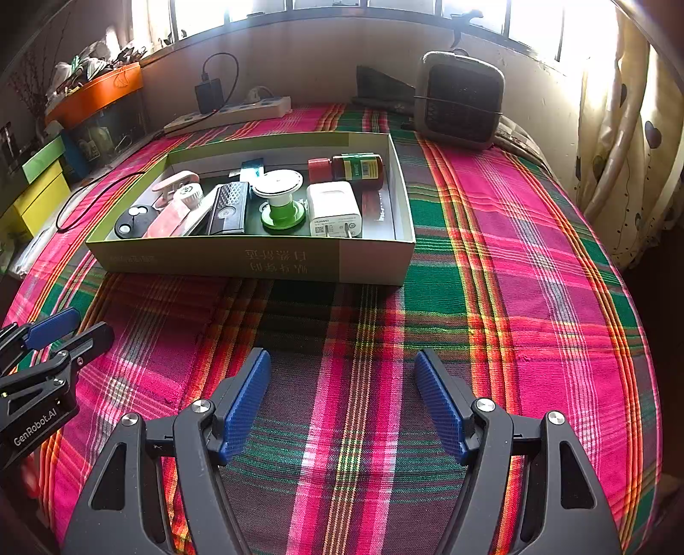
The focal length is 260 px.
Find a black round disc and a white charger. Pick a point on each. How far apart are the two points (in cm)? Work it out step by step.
Black round disc: pixel (133, 220), depth: about 16.6 cm
White charger: pixel (334, 209), depth: about 15.8 cm
Gap across the image: about 17.1 cm
Depth gap = 16.6 - 15.8 = 0.8 cm
Distance = sqrt(gap across the image^2 + depth gap^2) = sqrt(17.1^2 + 0.8^2) = 17.1 cm
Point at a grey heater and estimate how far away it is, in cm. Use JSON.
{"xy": [460, 100], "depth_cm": 24.0}
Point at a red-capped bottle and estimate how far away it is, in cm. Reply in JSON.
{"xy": [355, 167], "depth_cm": 17.9}
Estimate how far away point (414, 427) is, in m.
0.101
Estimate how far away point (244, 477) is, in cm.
8.7
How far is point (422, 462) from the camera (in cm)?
9.1
